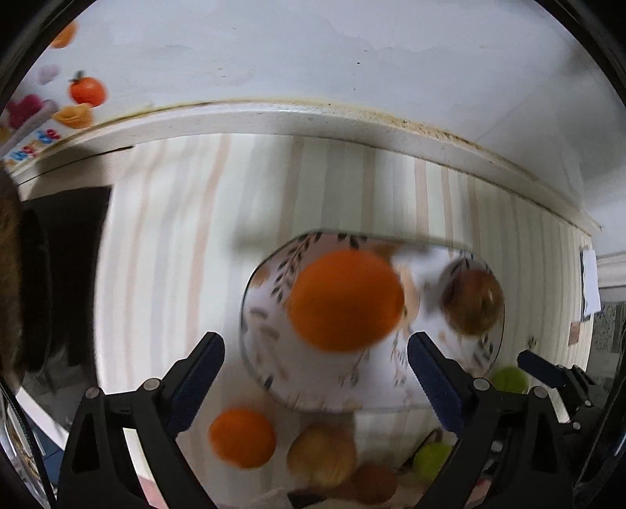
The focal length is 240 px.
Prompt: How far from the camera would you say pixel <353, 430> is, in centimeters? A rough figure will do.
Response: 21

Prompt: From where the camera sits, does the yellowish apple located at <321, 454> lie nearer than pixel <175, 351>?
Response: Yep.

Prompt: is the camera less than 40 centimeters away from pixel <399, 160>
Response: Yep.

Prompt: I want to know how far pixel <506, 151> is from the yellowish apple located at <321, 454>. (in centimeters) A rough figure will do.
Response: 38

